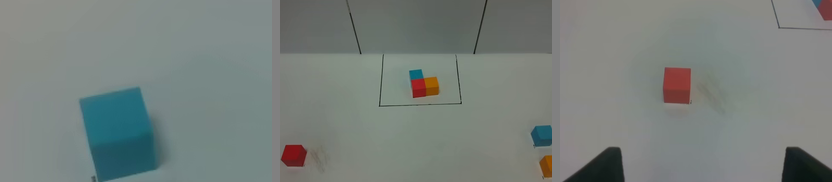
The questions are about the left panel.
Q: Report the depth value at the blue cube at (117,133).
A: 416 millimeters.
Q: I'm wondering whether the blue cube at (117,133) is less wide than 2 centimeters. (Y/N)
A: N.
